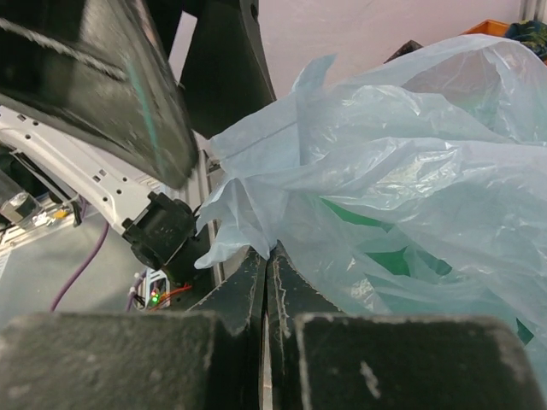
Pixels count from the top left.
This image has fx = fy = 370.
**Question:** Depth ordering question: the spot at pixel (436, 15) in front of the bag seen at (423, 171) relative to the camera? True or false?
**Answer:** false

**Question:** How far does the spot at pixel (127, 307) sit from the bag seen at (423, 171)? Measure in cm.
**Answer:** I'd say 52.5 centimetres.

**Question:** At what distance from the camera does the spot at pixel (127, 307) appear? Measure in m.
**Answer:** It's about 0.560 metres away.

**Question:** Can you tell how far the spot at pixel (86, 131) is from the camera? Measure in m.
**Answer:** The spot at pixel (86, 131) sits about 0.118 metres away.

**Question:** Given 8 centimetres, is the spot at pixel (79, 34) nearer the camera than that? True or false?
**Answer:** false

